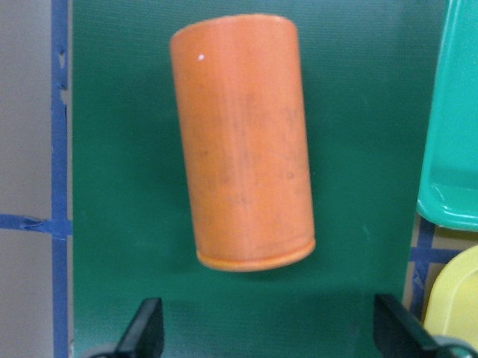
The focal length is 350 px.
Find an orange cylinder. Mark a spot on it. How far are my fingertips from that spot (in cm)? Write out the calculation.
Where the fingertips would meet: pixel (266, 303), depth ≈ 16.0 cm
Orange cylinder: pixel (237, 82), depth ≈ 11.1 cm
Forward = object depth - fingertip depth = 11.1 - 16.0 = -4.9 cm
Right of the fingertips ≈ -1.3 cm
Down from the fingertips ≈ -8.9 cm
Straight-line distance = √(forward² + right² + down²) = √((-4.9)² + (-1.3)² + (-8.9)²) = 10.2 cm
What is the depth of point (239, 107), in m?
0.112
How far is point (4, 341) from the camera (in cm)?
23.7
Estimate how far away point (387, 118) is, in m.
0.144
